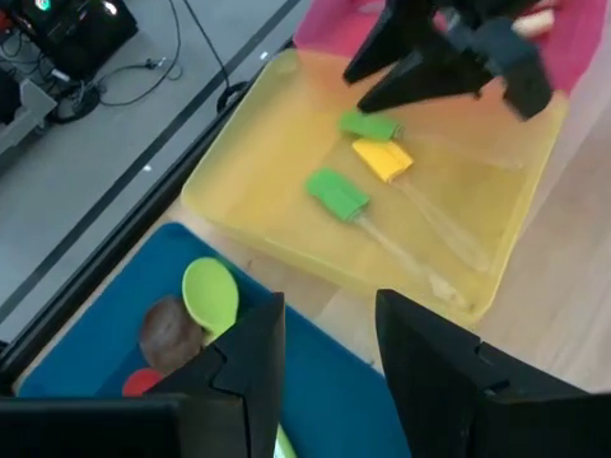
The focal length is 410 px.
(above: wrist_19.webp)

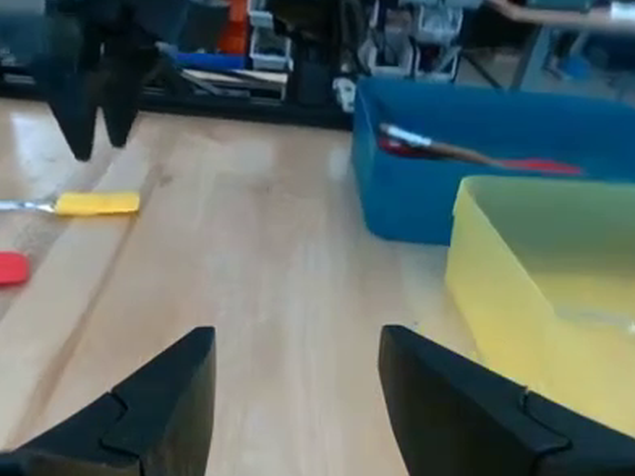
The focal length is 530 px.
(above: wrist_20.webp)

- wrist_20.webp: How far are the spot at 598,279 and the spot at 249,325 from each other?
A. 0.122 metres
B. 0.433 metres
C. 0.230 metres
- C
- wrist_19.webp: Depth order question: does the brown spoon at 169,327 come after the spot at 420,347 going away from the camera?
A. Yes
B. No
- A
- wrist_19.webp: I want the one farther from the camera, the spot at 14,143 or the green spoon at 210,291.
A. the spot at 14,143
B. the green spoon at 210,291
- A
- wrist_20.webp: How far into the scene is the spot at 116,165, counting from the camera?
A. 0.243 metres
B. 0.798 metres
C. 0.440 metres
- C
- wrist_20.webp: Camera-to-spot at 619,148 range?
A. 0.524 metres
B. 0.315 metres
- A
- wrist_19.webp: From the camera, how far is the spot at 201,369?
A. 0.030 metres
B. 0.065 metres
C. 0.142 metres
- B
